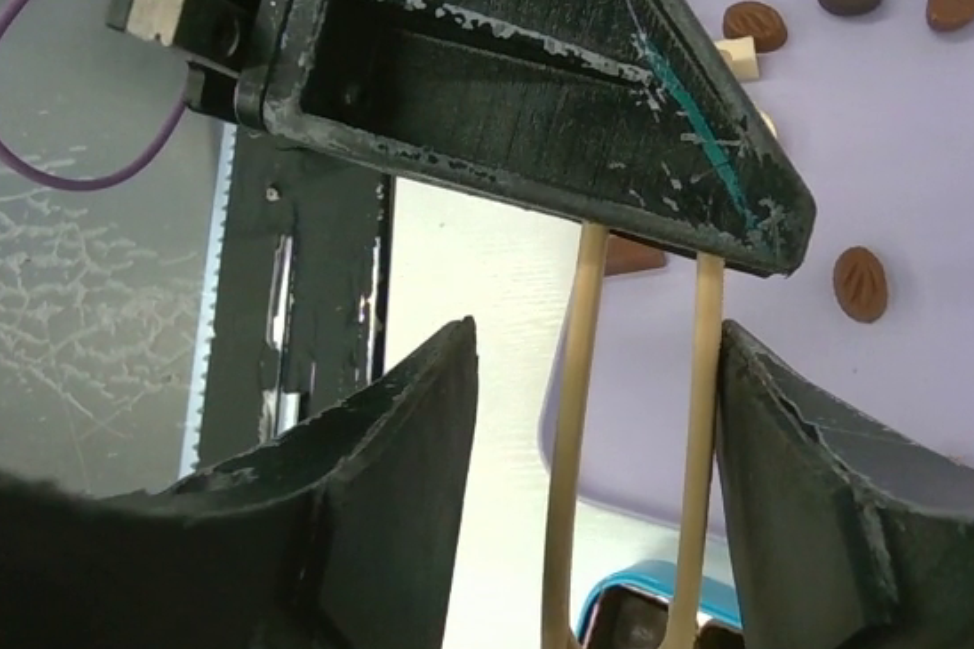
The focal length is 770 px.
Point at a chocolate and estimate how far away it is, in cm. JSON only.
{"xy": [750, 22], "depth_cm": 41.7}
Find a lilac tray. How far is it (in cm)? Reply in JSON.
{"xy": [919, 116], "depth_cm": 38.9}
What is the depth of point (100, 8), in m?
0.599
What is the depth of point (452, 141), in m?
0.118
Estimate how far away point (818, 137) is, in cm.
40.2
